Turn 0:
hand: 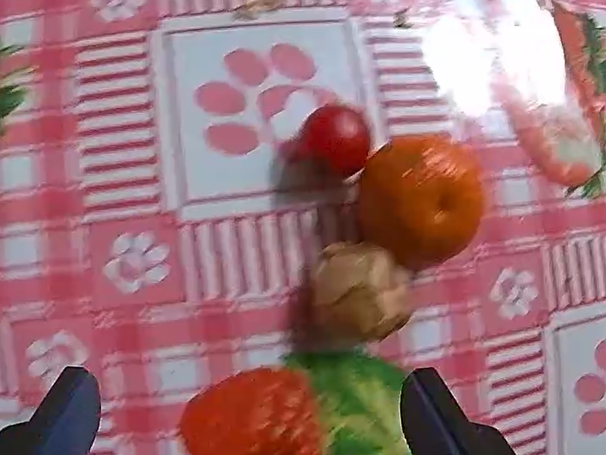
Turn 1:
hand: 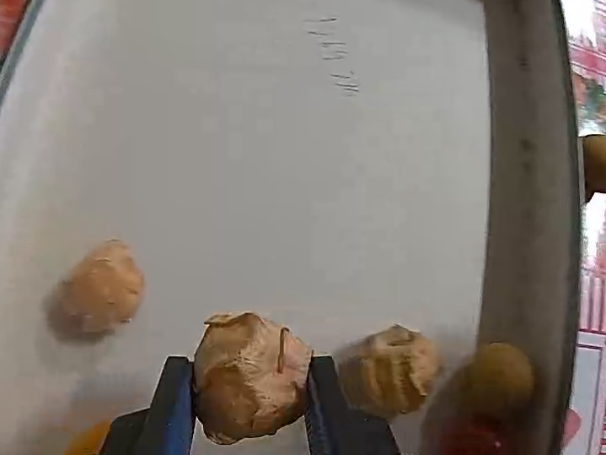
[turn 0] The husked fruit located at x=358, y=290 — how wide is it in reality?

31 mm wide.

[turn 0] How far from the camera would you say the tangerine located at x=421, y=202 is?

The tangerine located at x=421, y=202 sits about 138 mm away.

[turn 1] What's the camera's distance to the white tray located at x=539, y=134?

Somewhere near 193 mm.

